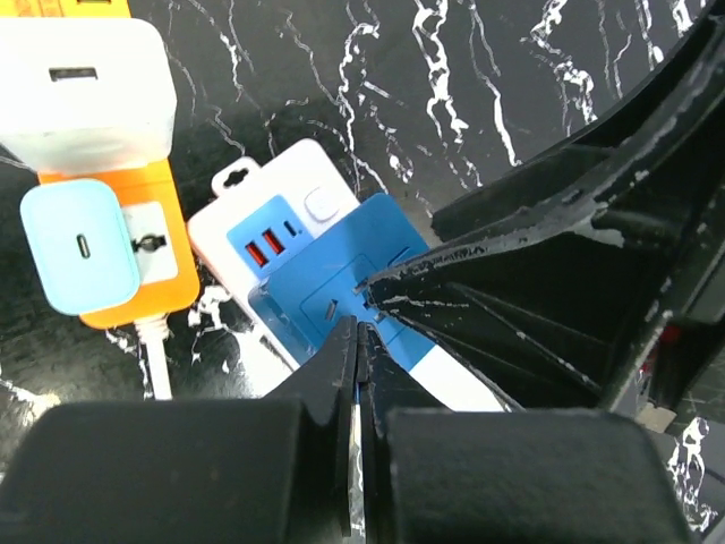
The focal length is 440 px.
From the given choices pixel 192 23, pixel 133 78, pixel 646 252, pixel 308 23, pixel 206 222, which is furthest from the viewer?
pixel 308 23

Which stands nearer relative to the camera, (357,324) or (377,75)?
(357,324)

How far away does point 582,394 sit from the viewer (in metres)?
0.117

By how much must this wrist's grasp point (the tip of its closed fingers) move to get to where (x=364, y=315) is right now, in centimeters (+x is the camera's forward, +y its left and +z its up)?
(1.4, -0.2, 0.5)

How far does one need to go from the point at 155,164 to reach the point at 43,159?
0.045 metres

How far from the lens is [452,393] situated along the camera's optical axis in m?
0.256

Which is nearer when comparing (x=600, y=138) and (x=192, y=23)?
(x=600, y=138)

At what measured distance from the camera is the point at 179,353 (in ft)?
0.729

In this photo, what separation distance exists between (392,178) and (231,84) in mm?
105

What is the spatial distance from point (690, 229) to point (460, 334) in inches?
2.74

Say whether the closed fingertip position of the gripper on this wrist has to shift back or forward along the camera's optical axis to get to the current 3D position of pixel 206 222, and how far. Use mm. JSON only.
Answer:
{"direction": "forward", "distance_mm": 50}

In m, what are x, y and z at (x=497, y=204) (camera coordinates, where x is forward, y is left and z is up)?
(0.167, -0.051, 0.027)

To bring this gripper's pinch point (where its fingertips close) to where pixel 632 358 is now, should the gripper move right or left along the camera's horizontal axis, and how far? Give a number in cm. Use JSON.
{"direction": "right", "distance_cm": 6.0}

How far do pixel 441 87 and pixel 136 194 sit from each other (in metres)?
0.200

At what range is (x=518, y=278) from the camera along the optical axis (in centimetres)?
11.5

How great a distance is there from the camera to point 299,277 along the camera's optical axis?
15.5 cm

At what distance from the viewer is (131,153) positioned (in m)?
0.167

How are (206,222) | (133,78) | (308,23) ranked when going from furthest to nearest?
(308,23) → (206,222) → (133,78)

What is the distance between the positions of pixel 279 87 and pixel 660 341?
0.218 m

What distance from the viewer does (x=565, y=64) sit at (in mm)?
337

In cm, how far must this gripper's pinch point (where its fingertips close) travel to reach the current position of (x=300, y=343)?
2.2

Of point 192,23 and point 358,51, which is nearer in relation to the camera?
point 192,23

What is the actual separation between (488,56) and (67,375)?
0.317 m

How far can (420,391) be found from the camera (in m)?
0.088

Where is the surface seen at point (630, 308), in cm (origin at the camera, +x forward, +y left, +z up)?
(10.0, -6.1, -0.7)

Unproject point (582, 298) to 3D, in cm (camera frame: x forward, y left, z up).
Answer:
(10.6, -5.3, -0.5)

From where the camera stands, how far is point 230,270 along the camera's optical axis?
204 mm
